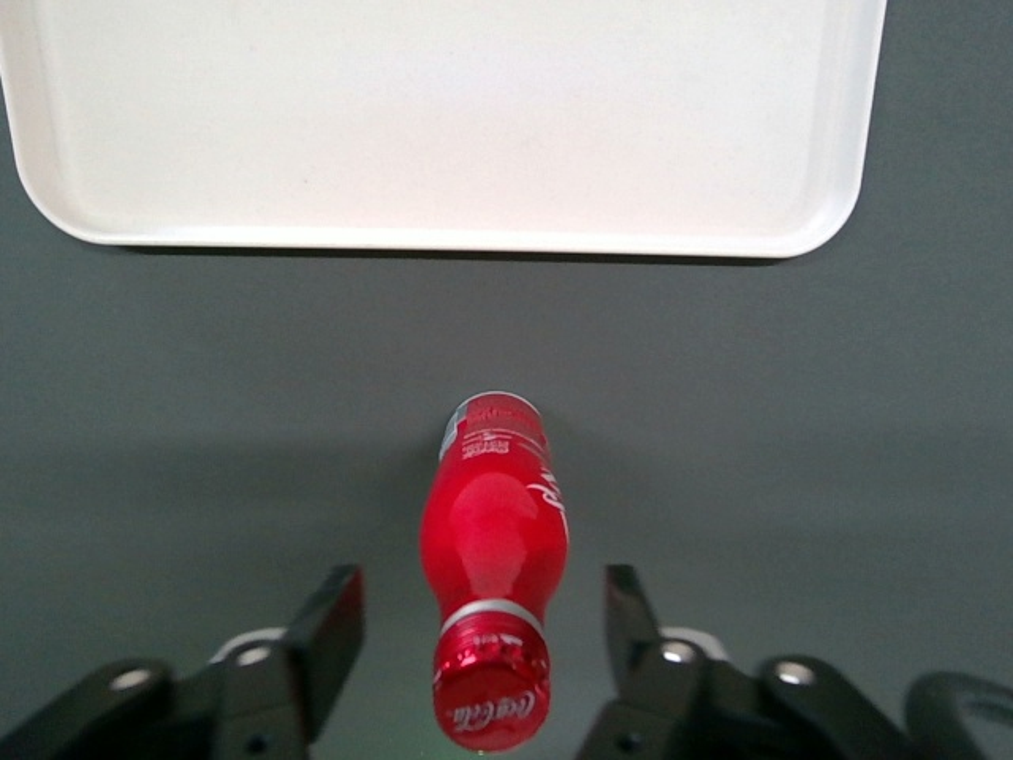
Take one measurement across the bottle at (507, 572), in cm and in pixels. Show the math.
Actual size ≈ 4.0 cm
Edges: (424, 572), (562, 572)
Size in the image = 562 - 424 = 138 px
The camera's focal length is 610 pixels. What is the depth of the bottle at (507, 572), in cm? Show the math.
Distance = focal length * actual size / size in the image = 610 * 4.0 / 138 = 17.7 cm
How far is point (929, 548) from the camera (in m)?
0.34
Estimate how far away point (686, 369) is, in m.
0.31
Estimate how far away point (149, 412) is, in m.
0.30
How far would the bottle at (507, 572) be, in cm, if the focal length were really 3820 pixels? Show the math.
Distance = focal length * actual size / size in the image = 3820 * 4.0 / 138 = 110.7 cm
